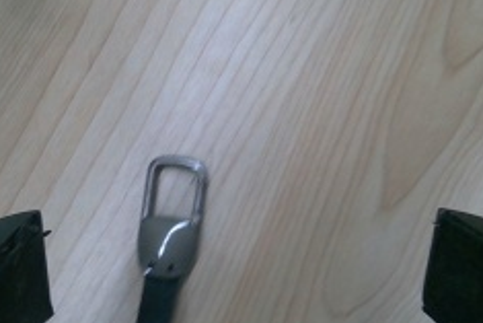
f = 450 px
[request] Tell me how wide the metal key clip located at column 167, row 233 is.
[reply] That'd be about 20 millimeters.
[request] I'm curious how long the metal key clip located at column 167, row 233 is.
[reply] Estimated 42 millimeters.
[request] What is the depth value of the metal key clip located at column 167, row 233?
[reply] About 152 millimeters.
